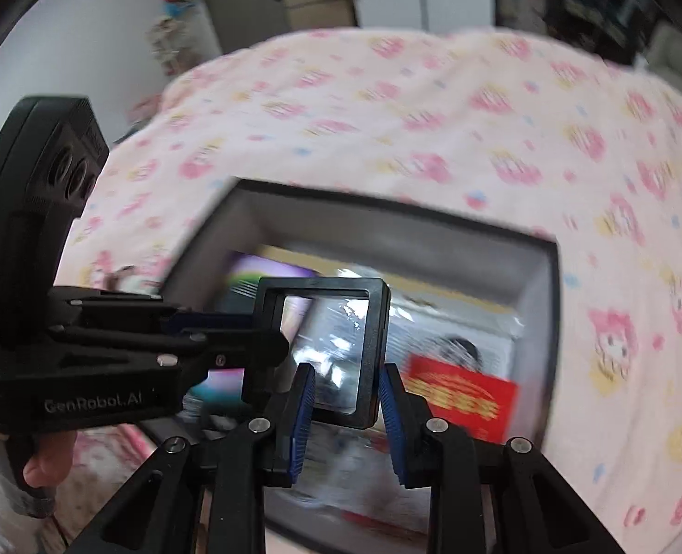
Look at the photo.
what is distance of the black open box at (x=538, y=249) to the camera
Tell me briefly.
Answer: 0.185 m, roughly.
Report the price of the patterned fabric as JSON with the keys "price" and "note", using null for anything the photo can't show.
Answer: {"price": null, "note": "The photo can't show what the fabric cost, so I can't tell."}
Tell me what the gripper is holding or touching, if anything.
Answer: The gripper is holding a small black square frame with a clear, see-through middle.
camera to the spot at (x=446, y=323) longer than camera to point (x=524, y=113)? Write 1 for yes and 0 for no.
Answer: 0
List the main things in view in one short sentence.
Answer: In view are a black gripper, a square frame with a clear middle, an open box with a grey inside, a red packet, some clear plastic packaging, a pink-patterned fabric and part of a person's hand.
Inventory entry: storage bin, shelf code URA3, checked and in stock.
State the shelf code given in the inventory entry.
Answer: The shelf code is URA3.
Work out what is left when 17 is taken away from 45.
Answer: Taking 17 away from 45 leaves 28.
